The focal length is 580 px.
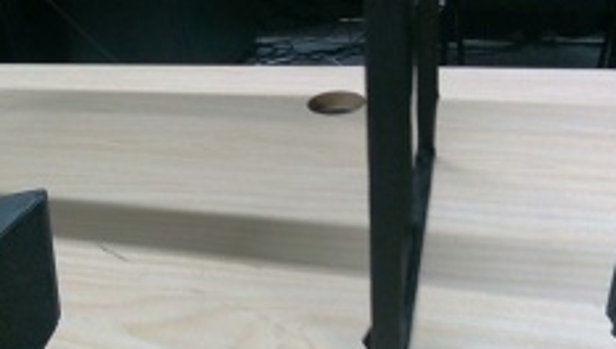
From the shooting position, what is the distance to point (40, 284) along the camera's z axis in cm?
8.3

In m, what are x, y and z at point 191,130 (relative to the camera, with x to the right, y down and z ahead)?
(-0.097, -0.036, 0.474)

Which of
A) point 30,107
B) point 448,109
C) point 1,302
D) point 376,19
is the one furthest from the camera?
point 30,107

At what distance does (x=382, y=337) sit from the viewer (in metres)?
0.232

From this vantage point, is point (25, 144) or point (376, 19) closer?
point (376, 19)

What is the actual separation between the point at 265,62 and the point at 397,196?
7.099 feet

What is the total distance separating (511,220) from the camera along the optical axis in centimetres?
34.1

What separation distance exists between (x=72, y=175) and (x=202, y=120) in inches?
4.72

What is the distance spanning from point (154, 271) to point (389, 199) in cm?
17.9

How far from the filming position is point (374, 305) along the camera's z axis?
0.223 meters

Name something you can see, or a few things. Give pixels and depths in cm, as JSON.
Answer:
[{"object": "black leg", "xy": [392, 120], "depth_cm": 17.9}]

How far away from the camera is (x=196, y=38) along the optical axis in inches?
73.64

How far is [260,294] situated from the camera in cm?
30.1

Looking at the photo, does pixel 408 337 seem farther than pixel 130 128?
No

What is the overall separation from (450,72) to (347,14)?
74.84 inches

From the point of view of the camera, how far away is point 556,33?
2.220 metres

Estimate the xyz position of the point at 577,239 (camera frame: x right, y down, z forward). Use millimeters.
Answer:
(147, 35, 322)

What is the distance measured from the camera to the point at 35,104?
0.556 meters
